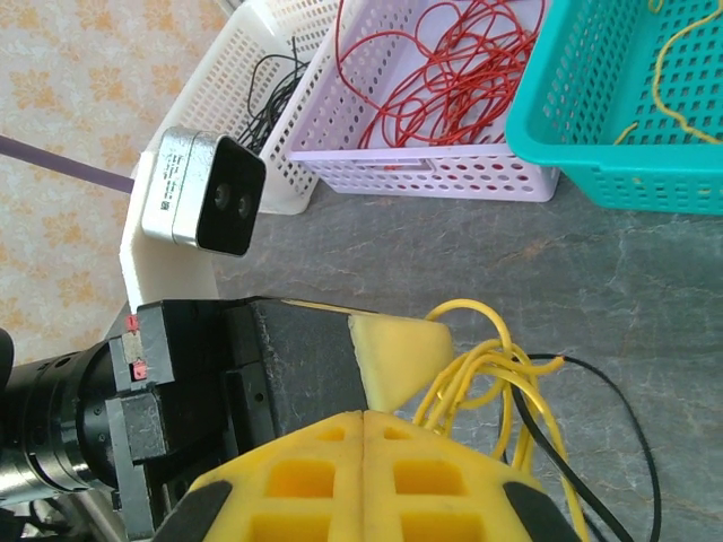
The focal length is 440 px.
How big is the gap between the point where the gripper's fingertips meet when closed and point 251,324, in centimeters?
7.2

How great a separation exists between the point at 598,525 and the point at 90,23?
2.642 ft

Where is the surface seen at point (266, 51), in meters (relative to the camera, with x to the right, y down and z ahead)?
(-0.153, -0.331, 0.673)

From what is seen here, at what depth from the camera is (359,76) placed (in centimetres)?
49.9

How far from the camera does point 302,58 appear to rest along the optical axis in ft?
2.22

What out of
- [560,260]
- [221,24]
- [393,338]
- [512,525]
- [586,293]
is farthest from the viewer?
[221,24]

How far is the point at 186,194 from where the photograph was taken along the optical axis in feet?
0.50

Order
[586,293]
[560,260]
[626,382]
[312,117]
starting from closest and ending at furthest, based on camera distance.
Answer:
[626,382]
[586,293]
[560,260]
[312,117]

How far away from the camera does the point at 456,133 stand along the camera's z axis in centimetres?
42.5

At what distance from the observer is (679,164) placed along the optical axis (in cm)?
20.8

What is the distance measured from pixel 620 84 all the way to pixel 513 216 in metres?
0.14

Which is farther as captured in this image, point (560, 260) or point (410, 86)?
point (410, 86)

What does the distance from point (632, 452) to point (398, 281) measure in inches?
8.38

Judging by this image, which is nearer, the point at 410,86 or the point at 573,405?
the point at 573,405

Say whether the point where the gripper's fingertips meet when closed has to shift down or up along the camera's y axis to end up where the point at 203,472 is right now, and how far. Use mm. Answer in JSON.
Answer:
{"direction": "down", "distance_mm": 31}

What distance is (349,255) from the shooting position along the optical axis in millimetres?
443

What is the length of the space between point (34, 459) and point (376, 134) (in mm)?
430

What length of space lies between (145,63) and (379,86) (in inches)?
15.91

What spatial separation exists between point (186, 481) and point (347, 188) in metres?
0.36

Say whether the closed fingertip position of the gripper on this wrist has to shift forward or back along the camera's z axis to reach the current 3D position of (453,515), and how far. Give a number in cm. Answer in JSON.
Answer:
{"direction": "back", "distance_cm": 3.5}

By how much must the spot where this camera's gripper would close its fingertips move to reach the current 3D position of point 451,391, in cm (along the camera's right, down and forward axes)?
(2.5, 0.2, 3.9)

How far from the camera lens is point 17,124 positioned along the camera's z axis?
577 millimetres

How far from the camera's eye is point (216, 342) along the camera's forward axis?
0.15m

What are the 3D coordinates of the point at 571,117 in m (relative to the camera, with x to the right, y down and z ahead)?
(0.144, -0.105, 0.309)

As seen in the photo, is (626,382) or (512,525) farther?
(626,382)

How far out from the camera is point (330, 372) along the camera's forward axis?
0.460 ft

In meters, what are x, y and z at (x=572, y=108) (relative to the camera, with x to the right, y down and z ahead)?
(0.144, -0.111, 0.307)
